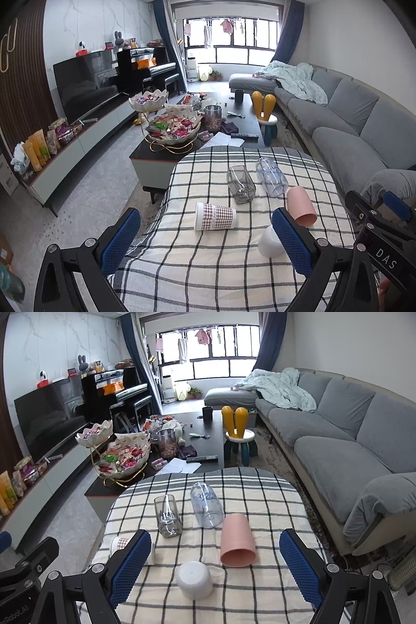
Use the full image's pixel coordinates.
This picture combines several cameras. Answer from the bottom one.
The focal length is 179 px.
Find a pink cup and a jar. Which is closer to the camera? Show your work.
Pink cup: pixel (238, 540), depth ≈ 33.1 cm
Jar: pixel (166, 443), depth ≈ 88.1 cm
Comparison: 33.1 < 88.1
Closer: pink cup
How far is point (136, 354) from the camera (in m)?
2.503
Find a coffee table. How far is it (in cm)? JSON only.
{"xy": [209, 445], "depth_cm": 103.5}
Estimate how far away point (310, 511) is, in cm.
105.7
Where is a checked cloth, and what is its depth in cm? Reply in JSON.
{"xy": [241, 611], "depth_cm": 27.2}
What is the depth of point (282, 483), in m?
0.563
